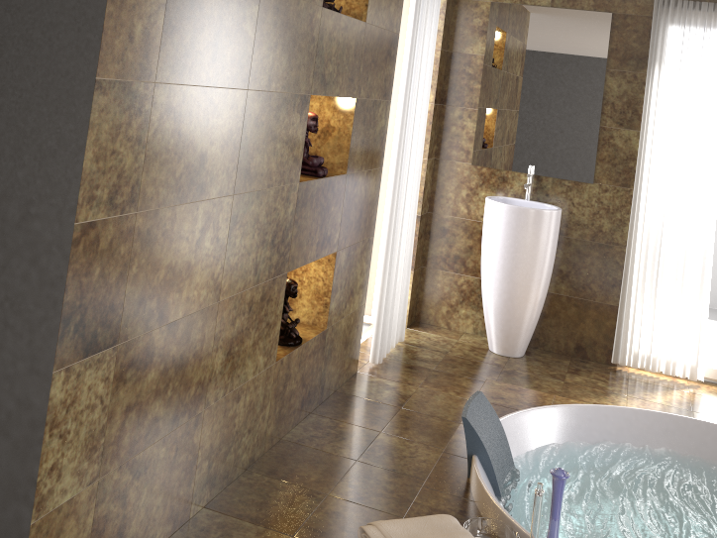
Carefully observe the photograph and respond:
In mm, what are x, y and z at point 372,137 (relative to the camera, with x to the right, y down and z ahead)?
(74, -645, 4306)

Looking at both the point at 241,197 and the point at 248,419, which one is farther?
the point at 248,419

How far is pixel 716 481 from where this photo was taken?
12.7 ft

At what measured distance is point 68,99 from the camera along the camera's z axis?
6.81 feet

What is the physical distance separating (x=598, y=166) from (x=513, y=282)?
0.92m

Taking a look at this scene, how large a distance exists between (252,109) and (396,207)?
1946 millimetres

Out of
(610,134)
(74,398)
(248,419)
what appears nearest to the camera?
(74,398)

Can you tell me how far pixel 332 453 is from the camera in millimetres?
3797

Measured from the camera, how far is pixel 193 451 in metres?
3.06

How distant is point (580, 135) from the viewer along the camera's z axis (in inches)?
212

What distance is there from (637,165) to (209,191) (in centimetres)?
335

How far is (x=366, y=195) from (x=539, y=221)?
4.17 ft

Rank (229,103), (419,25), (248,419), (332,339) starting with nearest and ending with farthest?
1. (229,103)
2. (248,419)
3. (332,339)
4. (419,25)

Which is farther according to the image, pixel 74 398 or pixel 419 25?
pixel 419 25

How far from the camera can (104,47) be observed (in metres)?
2.04

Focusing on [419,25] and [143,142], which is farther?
[419,25]

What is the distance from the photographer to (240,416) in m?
3.38

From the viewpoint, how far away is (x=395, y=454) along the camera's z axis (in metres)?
3.88

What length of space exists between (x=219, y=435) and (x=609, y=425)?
1.83 m

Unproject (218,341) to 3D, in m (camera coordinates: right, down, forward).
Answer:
(-0.47, 0.23, 3.06)

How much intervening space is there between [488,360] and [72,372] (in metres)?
3.39

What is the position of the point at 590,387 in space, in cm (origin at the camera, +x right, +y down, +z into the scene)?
(128, 62, 509)

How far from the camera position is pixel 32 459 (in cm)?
224
